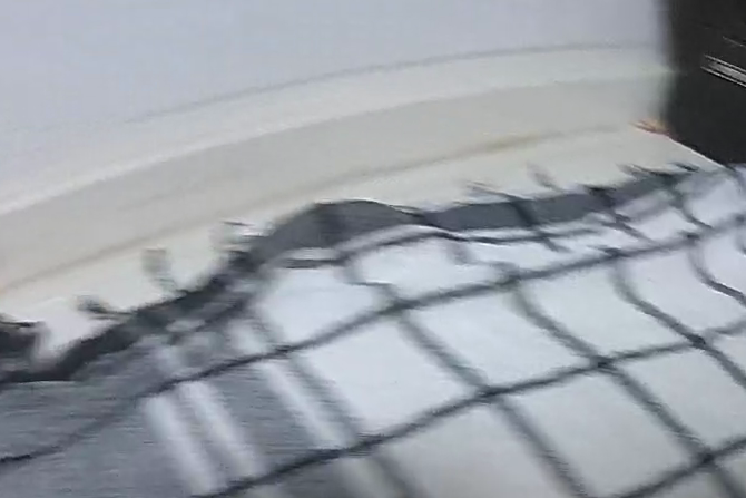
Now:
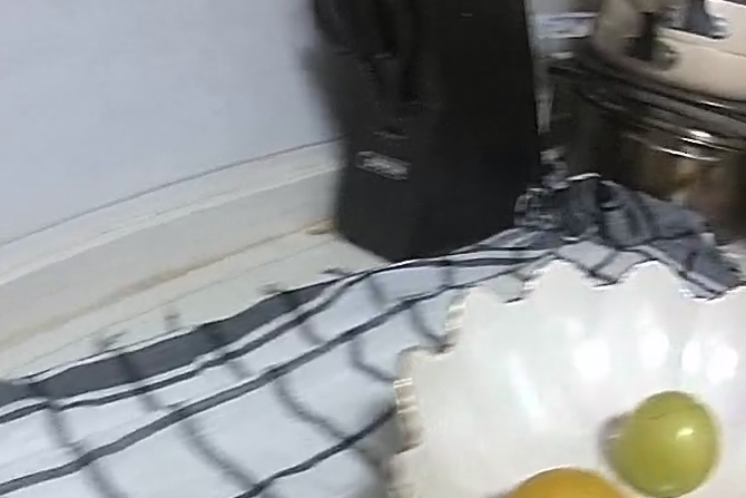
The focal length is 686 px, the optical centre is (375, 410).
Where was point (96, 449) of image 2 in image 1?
[525, 275]
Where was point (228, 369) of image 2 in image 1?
[626, 232]
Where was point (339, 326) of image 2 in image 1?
[718, 212]
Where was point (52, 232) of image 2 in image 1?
[419, 71]
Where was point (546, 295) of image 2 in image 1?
out of view
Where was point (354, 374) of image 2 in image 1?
out of view
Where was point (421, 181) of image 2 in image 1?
out of view
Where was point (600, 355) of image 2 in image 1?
out of view
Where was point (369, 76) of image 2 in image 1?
out of view
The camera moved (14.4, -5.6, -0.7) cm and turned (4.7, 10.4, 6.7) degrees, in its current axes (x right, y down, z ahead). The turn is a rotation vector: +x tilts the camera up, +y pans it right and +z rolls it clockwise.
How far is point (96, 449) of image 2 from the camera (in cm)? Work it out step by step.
Match in image 1: (525, 275)
Lens distortion: too large to triangulate
Estimated depth: about 32.4 cm
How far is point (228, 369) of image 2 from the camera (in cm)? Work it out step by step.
Match in image 1: (626, 232)
Lens distortion: too large to triangulate
Estimated depth: about 37.8 cm
